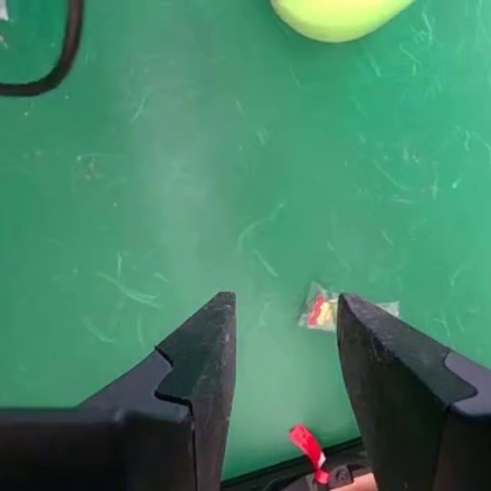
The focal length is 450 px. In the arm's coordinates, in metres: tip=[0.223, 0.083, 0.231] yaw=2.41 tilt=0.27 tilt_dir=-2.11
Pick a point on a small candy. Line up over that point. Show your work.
Small candy: at (326, 313)
Where the gripper would land: (285, 237)
Gap right in the image ≈ 0.033 m
Gap up in the image ≈ -0.059 m
Image right, in the arm's axes = (cos(yaw), sin(yaw)) = (cos(2.41), sin(2.41)) = (-0.744, 0.668)
Image up, in the arm's axes = (-sin(yaw), cos(yaw)) = (-0.668, -0.744)
Move = gap right × image right + gap up × image up = 0.033 × (-0.744, 0.668) + (-0.059) × (-0.668, -0.744) = (0.015, 0.066) m
Target = tip + move = (0.223, 0.083) + (0.015, 0.066) = (0.238, 0.149) m
Distance to move = √(0.015² + 0.066²) = 0.068 m
Already lined up (within 0.02 m)? 0.068 ≥ 0.02, so no
